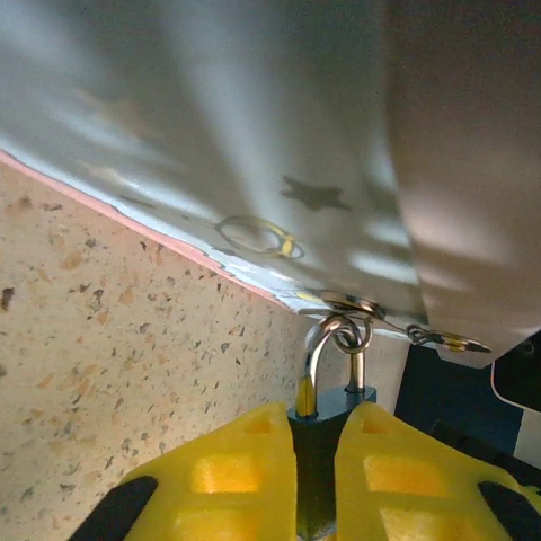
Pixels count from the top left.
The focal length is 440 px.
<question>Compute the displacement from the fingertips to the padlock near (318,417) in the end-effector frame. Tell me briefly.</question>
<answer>Shift 0.0 cm right, 0.8 cm up and 0.4 cm back.</answer>
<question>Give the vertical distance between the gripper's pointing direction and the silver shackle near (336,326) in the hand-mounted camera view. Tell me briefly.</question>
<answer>Nudge it 1.4 cm up.</answer>
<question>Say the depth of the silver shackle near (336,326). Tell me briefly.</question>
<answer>Close to 10.3 cm.</answer>
